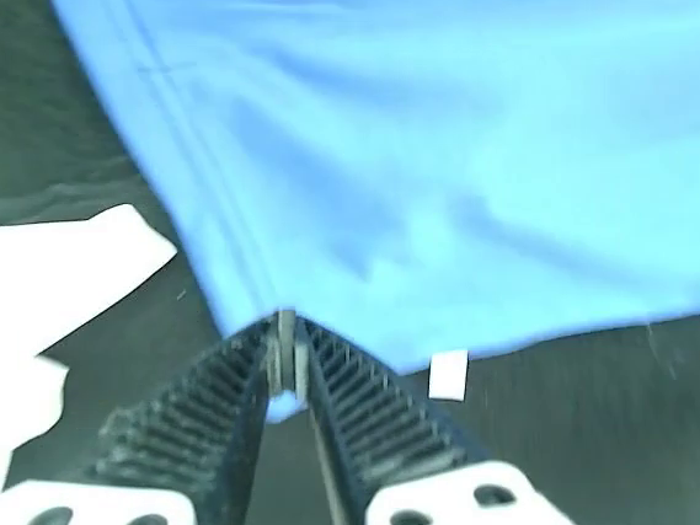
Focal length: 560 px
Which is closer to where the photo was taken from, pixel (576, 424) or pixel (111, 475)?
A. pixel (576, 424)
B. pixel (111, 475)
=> B
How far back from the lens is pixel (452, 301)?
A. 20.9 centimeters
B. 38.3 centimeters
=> A
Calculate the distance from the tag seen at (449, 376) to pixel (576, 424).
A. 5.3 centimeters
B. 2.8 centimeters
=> A
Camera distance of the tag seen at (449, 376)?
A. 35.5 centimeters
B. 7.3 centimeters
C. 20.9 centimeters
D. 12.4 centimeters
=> C
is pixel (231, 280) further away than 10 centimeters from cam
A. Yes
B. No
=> A
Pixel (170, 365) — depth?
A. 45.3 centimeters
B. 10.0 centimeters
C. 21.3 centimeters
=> C
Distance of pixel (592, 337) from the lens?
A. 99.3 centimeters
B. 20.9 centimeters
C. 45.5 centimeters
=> B
